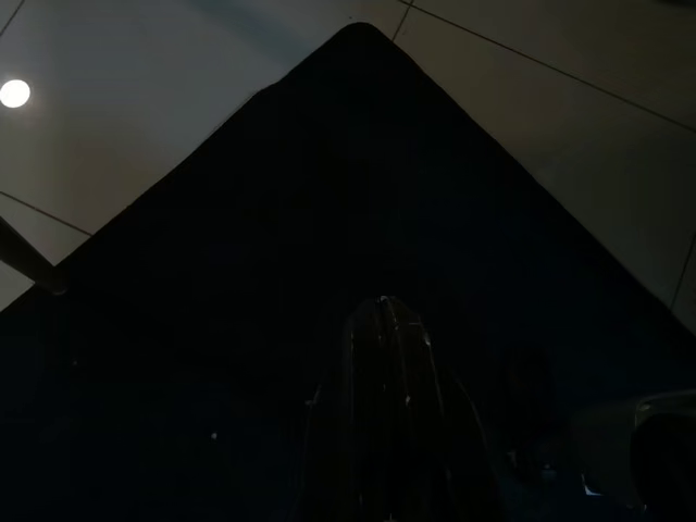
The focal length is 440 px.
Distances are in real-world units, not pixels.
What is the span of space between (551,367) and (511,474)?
0.16 m

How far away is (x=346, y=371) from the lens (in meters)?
0.08

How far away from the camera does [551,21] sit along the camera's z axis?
0.82 m

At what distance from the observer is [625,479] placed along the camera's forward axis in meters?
0.33

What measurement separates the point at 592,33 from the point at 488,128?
323mm

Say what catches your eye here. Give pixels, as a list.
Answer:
- black mat [326, 272]

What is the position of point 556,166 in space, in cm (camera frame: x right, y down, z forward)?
(38.0, -17.5, 77.2)

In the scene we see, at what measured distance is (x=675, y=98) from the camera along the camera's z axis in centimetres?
83.2

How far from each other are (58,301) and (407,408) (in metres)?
0.66

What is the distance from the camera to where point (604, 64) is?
822 mm

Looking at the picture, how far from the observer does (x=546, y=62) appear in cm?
80.3

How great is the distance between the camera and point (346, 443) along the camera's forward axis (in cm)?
6.9

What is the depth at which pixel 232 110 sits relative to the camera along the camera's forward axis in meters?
0.70

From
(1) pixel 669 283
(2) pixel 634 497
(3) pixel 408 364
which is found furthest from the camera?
(1) pixel 669 283

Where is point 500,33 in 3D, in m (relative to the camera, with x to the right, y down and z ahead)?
(0.289, -0.427, 0.791)

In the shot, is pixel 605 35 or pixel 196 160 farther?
pixel 605 35

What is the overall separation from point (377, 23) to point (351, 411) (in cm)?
82.7
